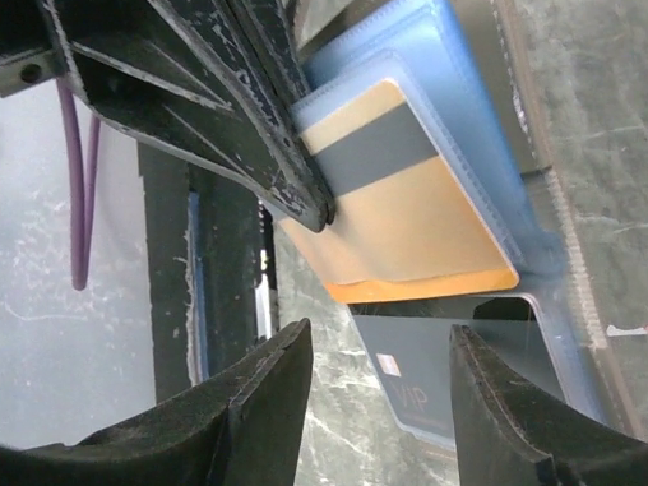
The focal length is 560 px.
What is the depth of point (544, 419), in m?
0.083
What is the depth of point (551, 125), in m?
0.198
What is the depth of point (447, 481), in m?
0.224
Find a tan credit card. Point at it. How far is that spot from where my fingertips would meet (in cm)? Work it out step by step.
Where the fingertips would meet: at (377, 336), depth ≈ 14.9 cm
Tan credit card: at (406, 246), depth ≈ 14.1 cm
Ahead = object depth - fingertip depth = 14.1 - 14.9 = -0.8 cm
Right of the fingertips ≈ 0.8 cm
Down from the fingertips ≈ -2.4 cm
Total distance = √(ahead² + right² + down²) = √((-0.8)² + 0.8² + (-2.4)²) = 2.7 cm
